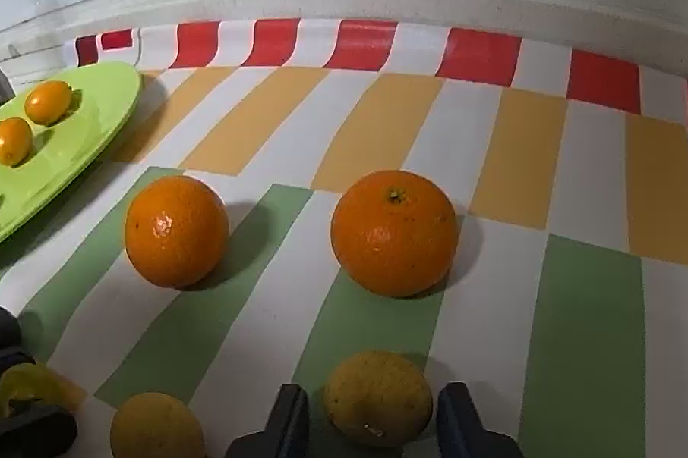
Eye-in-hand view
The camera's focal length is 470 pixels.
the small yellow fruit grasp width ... 28 millimeters
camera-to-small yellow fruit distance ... 109 millimeters
